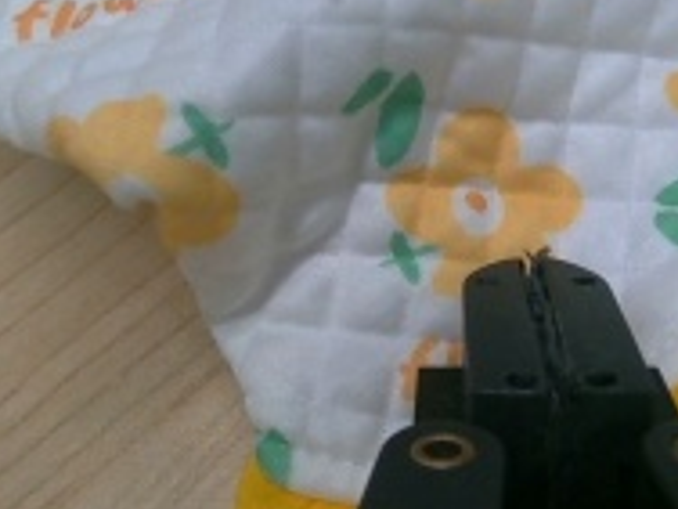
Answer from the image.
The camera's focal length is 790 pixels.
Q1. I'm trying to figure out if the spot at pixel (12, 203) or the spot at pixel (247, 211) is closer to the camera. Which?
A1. spot at pixel (247, 211)

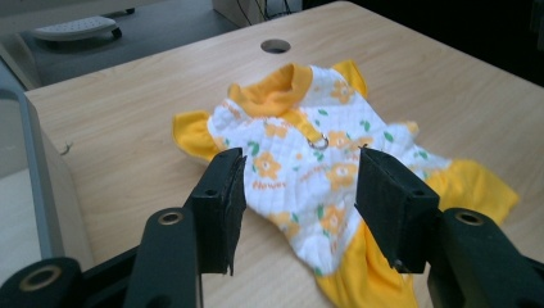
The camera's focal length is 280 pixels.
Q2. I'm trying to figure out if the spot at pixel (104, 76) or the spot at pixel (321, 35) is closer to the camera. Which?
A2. spot at pixel (104, 76)

